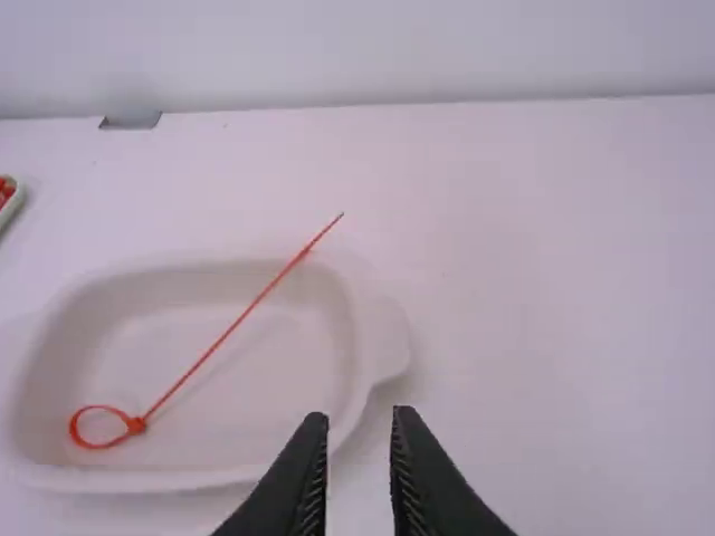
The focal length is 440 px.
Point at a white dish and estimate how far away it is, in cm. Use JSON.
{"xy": [326, 337], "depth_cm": 28.5}
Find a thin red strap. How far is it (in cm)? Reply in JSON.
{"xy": [135, 423], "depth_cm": 24.8}
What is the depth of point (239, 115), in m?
0.495
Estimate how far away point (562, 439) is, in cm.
24.3
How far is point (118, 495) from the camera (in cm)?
22.8
